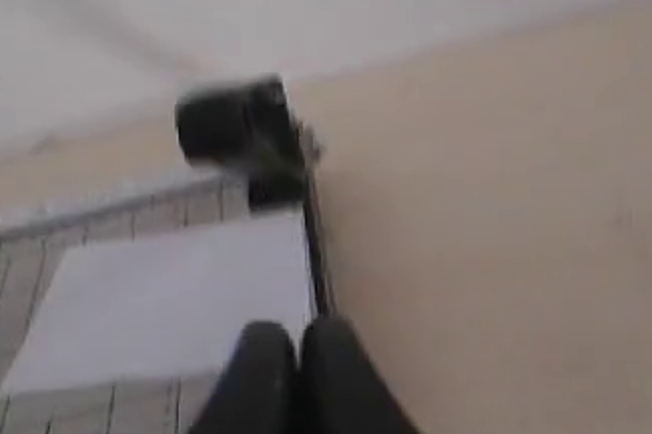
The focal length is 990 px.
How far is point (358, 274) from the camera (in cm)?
49.5
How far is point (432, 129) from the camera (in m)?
0.59
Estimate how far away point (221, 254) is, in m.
0.48
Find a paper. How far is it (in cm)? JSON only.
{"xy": [151, 308], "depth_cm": 45.9}
